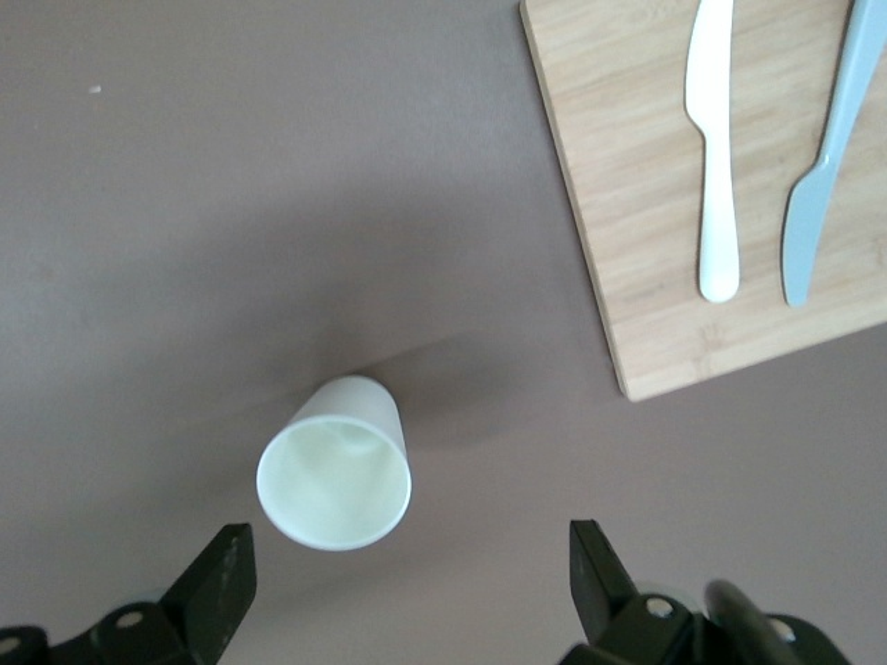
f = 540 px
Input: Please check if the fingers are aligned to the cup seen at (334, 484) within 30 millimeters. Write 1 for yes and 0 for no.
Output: 0
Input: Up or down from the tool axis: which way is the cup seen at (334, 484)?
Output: down
